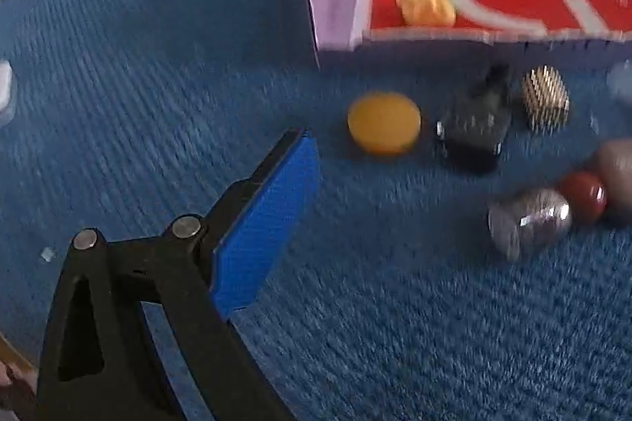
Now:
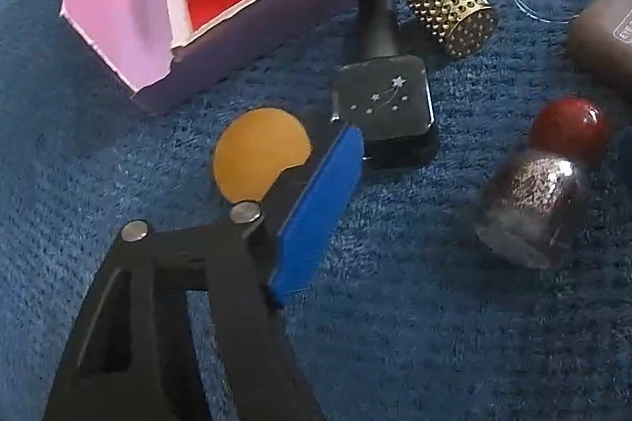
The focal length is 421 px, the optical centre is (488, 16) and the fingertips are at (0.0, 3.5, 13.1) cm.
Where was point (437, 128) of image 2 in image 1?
[499, 158]
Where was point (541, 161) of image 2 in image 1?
[550, 196]
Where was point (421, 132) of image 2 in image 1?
[488, 151]
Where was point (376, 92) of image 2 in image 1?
[475, 120]
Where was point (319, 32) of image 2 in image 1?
[456, 75]
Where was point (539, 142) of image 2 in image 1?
[556, 188]
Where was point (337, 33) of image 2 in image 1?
[467, 81]
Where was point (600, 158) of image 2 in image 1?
[585, 224]
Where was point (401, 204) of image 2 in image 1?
[452, 188]
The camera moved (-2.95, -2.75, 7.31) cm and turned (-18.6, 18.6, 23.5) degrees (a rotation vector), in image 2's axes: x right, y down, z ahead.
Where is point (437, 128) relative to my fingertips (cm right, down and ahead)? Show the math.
Same point in image 1: (499, 158)
Lens distortion: small
With the camera's turn undone = (499, 158) rotated by (18.6, -18.6, -23.5) degrees = (392, 33)
Parallax in y = 33 - 128 = -95 px
Pixels from centre = 33 - 16 = 17 px
Depth = (focal length * move down - pixels from centre * move ahead) / parallax = (421 * (-2.75) - 17 * 7.31) / (-95) = (-1157.75 - 124.27) / (-95) = -1282.02 / (-95) = 13.5 cm
Right of the camera = (x - centre x) * depth / focal length = (437 - 488) * 13.5 / 421 = -1.6 cm
Down from the camera = (y - centre y) * depth / focal length = (128 - 16) * 13.5 / 421 = 3.6 cm
Offset = (right, down, depth) - fingertips = (-1.6, 3.6, 13.5) - (0.0, 3.5, 13.1) = (-1.6, 0.1, 0.4) cm
Between the fingers? yes
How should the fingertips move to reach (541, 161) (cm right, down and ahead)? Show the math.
Same point in image 1: (550, 196)
Lens distortion: noticeable, but triangulation still works here
With the camera's turn undone = (550, 196) rotated by (18.6, -18.6, -23.5) degrees = (450, 42)
Parallax in y = 42 - 161 = -119 px
Pixels from centre = 42 - 16 = 26 px
Depth = (focal length * move down - pixels from centre * move ahead) / parallax = (421 * (-2.75) - 26 * 7.31) / (-119) = (-1157.75 - 190.06) / (-119) = -1347.81 / (-119) = 11.3 cm
Right of the camera: about 1.5 cm
Down from the camera: about 4.1 cm
Offset = (right, down, depth) - fingertips = (1.5, 4.1, 11.3) - (0.0, 3.5, 13.1) = (1.5, 0.6, -1.8) cm
Between the fingers? yes
